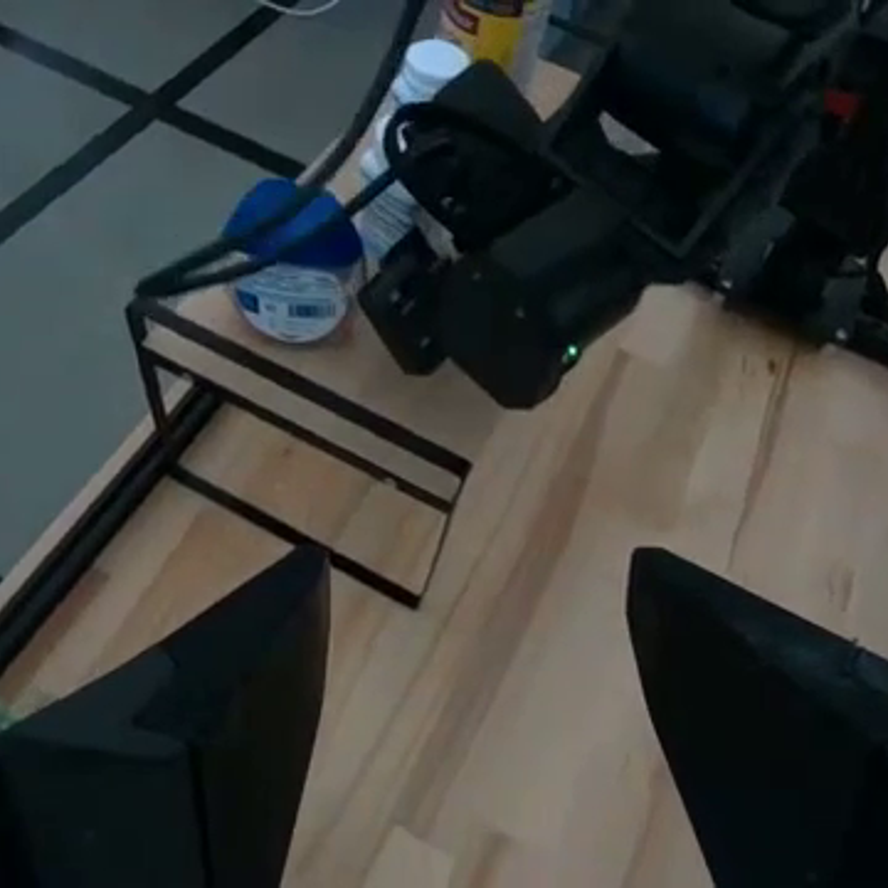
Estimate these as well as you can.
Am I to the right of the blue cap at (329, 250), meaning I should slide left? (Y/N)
Y

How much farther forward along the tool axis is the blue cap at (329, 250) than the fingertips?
Roughly 308 millimeters.

